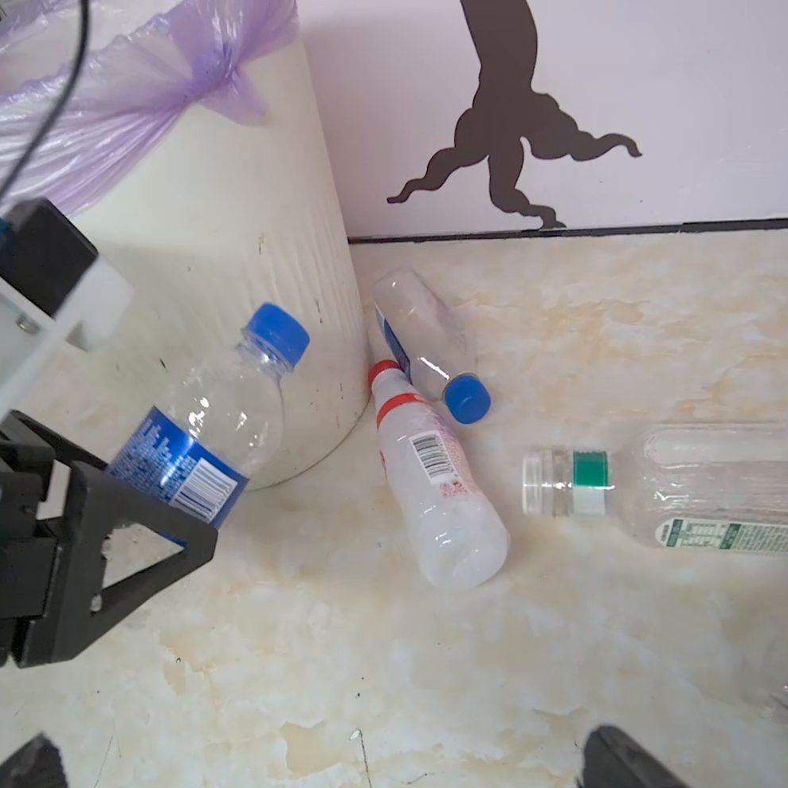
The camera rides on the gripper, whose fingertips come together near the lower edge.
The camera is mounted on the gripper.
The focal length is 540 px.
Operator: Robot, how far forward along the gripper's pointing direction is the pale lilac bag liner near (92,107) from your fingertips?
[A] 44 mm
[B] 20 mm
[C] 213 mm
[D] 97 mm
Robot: C
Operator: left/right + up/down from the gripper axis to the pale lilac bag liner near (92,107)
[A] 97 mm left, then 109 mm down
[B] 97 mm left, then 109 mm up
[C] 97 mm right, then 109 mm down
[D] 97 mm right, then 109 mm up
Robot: B
